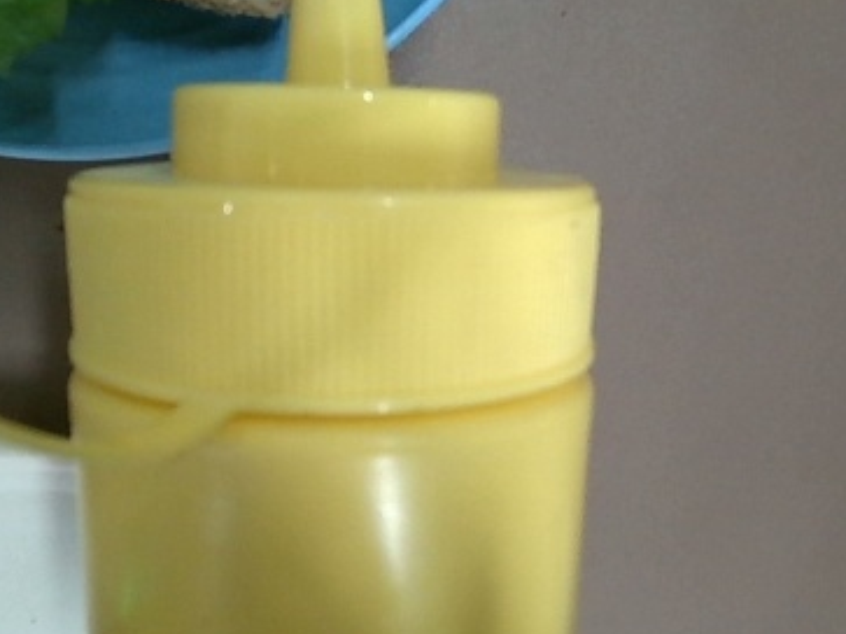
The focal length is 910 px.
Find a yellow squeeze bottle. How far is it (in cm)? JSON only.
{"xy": [336, 588], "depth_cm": 7.5}
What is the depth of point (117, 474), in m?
0.078
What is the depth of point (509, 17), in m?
0.216
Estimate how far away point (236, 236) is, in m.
0.068
